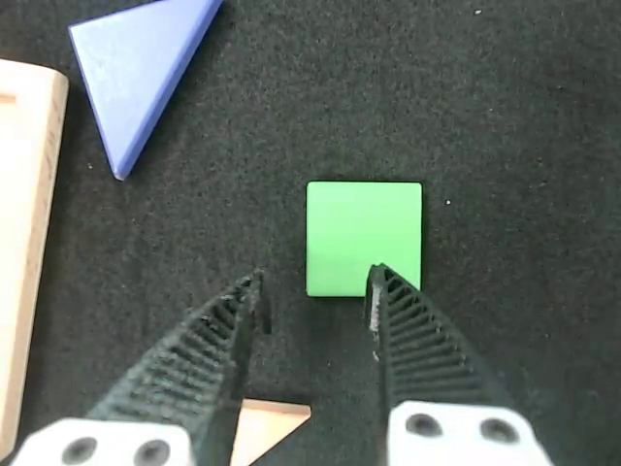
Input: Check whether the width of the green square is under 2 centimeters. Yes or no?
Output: No.
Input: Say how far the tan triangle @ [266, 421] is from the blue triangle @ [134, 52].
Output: My estimate is 12.1 centimeters.
